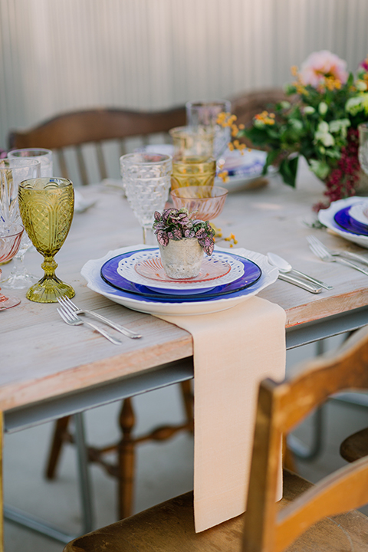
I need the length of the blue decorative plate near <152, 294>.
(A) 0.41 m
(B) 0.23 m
B

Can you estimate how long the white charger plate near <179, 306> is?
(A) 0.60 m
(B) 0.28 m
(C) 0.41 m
B

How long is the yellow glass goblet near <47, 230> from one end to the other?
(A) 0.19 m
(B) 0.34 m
A

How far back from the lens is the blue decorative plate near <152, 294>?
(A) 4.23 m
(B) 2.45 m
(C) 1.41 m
C

